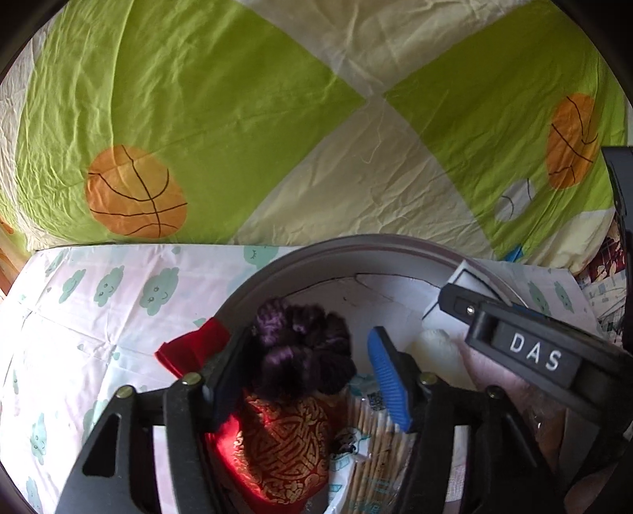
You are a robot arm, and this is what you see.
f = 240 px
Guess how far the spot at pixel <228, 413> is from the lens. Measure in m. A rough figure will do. 0.07 m
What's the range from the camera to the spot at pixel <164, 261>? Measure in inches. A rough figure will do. 10 in
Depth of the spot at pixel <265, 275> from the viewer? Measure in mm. 174 mm
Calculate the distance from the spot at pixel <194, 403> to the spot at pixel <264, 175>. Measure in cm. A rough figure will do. 21 cm
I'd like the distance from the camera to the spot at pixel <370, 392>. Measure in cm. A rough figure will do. 11 cm
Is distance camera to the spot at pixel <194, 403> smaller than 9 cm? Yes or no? Yes
